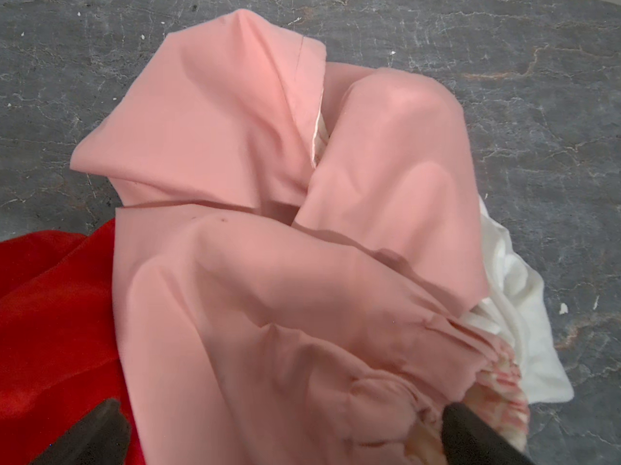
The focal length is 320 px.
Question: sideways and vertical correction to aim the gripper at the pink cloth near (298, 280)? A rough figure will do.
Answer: 1cm to the right, 0cm up.

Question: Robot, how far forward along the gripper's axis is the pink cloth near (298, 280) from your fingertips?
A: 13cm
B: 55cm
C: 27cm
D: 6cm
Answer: D

